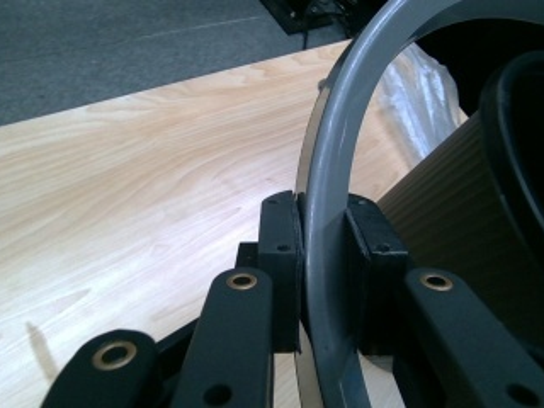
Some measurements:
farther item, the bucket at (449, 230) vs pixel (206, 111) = pixel (206, 111)
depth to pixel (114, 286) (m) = 0.355
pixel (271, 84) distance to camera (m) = 0.539
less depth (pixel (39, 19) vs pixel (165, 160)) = pixel (165, 160)
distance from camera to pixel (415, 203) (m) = 0.329
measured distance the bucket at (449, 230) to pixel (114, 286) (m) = 0.301
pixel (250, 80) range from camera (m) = 0.529
